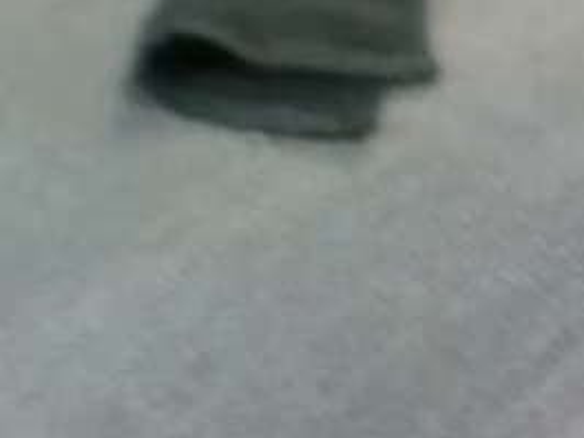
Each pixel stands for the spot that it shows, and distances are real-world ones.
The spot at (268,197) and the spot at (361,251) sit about 5 cm from each other.
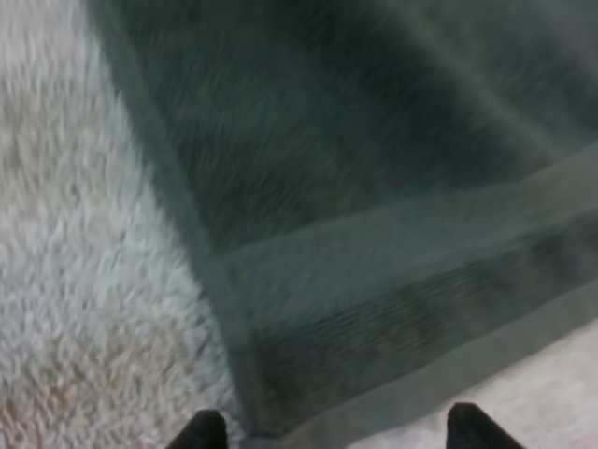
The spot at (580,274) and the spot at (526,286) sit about 3 cm from each other.
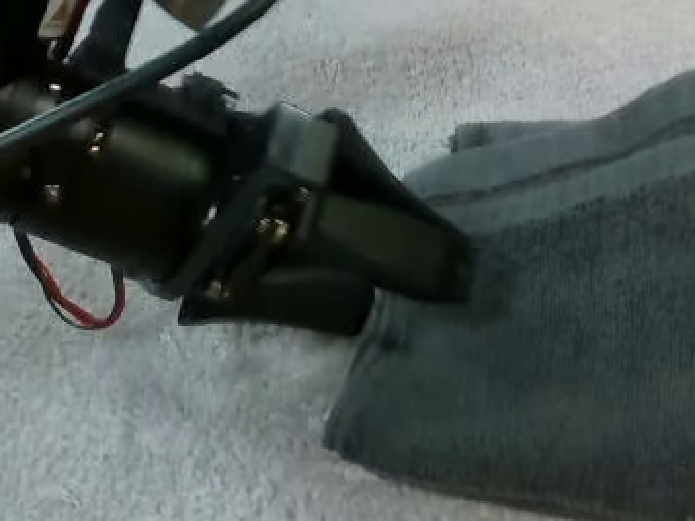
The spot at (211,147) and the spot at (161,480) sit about 17 cm from each other.
